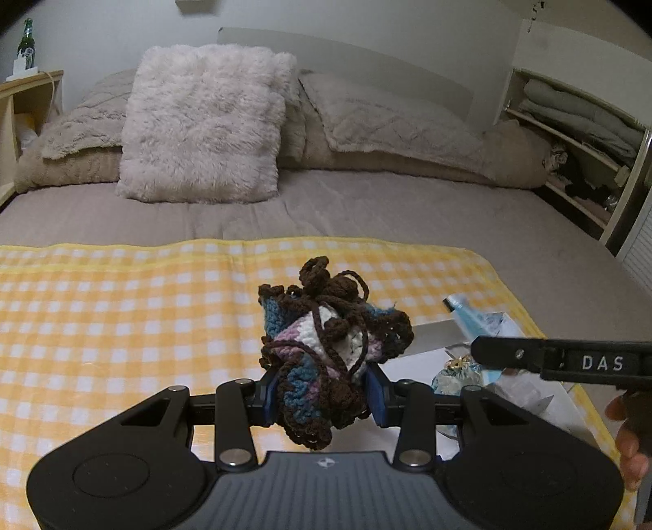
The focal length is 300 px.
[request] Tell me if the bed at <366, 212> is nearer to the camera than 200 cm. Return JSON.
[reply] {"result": true}
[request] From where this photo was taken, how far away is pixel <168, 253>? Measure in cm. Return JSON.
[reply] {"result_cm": 41.6}
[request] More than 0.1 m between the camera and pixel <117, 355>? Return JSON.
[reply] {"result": true}
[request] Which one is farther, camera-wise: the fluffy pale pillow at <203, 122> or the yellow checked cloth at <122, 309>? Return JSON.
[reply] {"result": "fluffy pale pillow"}
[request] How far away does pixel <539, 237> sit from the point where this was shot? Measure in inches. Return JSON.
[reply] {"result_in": 30.5}
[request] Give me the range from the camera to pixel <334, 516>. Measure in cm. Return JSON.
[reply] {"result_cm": 4.4}
